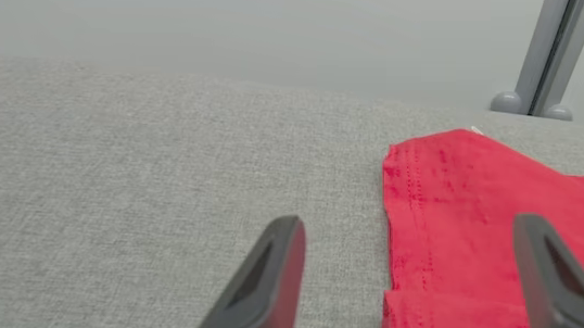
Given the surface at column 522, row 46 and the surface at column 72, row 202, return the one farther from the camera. the surface at column 522, row 46
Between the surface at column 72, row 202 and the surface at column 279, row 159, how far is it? 9.2cm
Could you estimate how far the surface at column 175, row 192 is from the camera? 25.1cm
